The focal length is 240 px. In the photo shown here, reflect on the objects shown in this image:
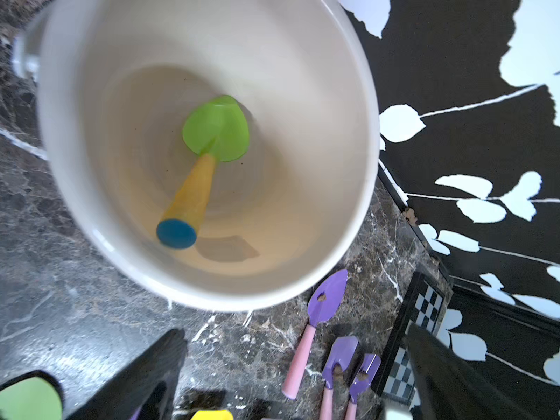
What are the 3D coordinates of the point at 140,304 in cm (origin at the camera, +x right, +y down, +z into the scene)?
(-16.3, 10.4, 29.0)

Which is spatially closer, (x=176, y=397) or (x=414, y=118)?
(x=176, y=397)

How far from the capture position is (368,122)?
19.5 centimetres

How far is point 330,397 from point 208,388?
0.810 feet

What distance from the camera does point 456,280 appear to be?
738mm

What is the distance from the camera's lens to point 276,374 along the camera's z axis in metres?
0.403

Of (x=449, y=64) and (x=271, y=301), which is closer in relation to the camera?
(x=271, y=301)

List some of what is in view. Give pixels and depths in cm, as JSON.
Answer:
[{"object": "bucket", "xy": [308, 109], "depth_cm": 22.2}]

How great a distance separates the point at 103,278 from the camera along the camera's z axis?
0.269m

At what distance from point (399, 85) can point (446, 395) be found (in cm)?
38.1

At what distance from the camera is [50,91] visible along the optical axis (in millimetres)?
98

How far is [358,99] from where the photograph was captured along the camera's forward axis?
0.621 ft

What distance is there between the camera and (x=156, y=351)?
83mm

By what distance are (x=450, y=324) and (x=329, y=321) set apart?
564mm

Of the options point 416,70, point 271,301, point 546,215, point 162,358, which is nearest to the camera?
point 162,358

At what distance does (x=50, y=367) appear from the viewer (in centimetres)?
25.6

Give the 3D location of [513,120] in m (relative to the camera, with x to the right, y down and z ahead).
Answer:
(0.305, -0.109, 0.287)

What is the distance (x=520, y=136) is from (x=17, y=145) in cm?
56.9
